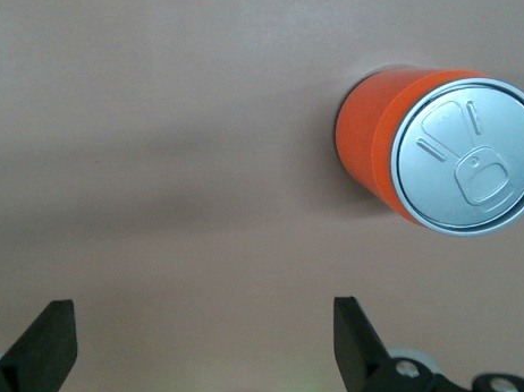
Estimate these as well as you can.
Distance from the claw tips to the orange-red can at (442, 153) is estimated at 0.36 m.
